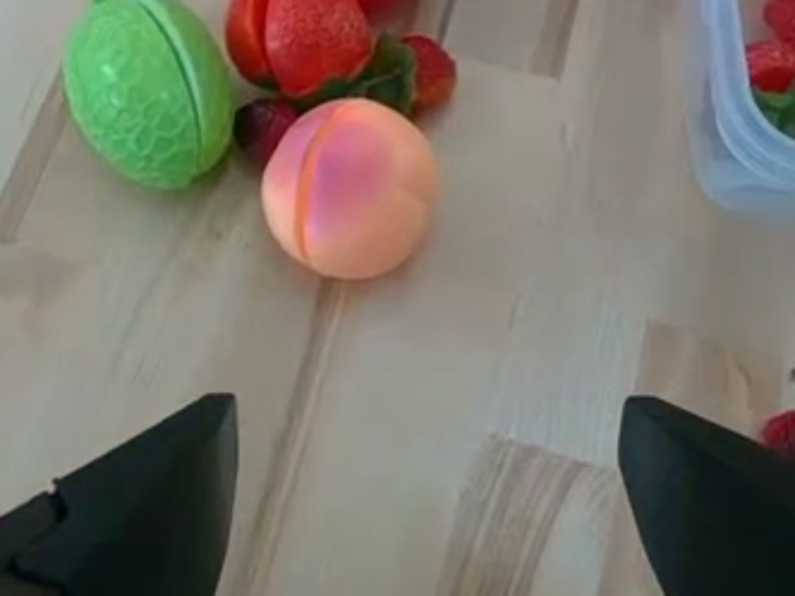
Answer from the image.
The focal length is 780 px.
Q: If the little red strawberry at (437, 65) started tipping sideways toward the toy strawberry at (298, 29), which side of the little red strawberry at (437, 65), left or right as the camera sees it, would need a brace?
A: left
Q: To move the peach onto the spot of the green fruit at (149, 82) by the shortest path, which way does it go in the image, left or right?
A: left
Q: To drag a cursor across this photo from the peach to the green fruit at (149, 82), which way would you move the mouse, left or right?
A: left
